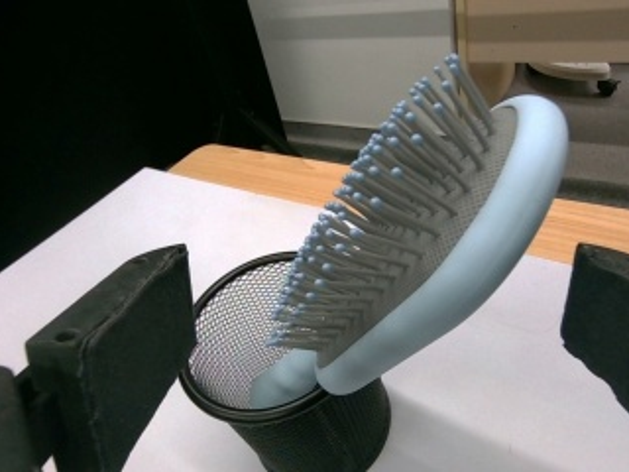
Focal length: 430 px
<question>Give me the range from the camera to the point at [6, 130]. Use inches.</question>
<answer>Roughly 45.0 inches from the viewpoint.</answer>
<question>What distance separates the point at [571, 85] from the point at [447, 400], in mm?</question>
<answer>Just about 1786 millimetres.</answer>
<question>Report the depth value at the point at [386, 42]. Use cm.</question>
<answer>That's 132.7 centimetres.</answer>
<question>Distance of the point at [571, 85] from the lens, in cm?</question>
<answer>The camera is 160.5 centimetres from the point at [571, 85].</answer>
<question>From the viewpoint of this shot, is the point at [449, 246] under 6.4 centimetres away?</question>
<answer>No.</answer>
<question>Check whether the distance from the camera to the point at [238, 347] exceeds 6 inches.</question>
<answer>Yes.</answer>
